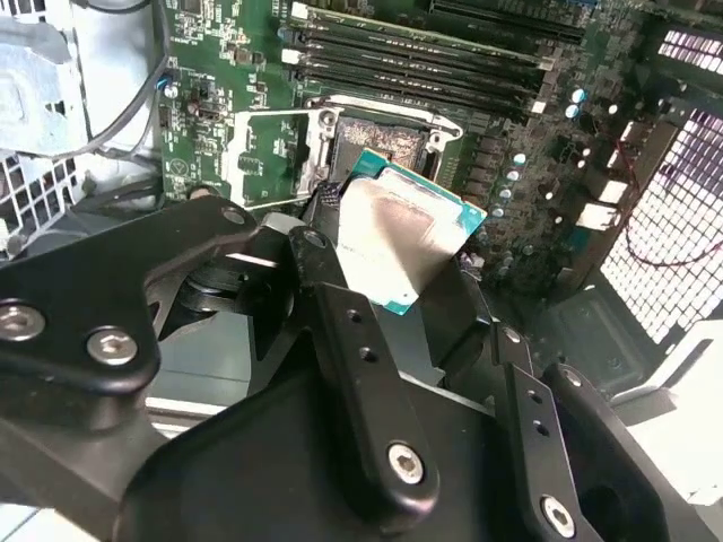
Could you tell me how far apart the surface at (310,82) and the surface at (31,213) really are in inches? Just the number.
7.5
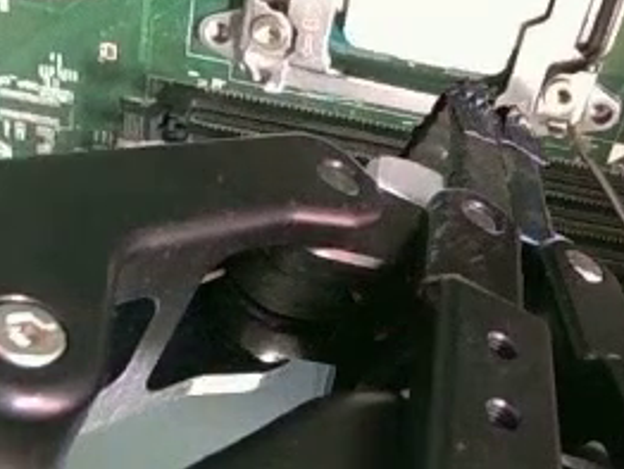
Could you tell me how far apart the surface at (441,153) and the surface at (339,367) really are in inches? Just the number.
1.8
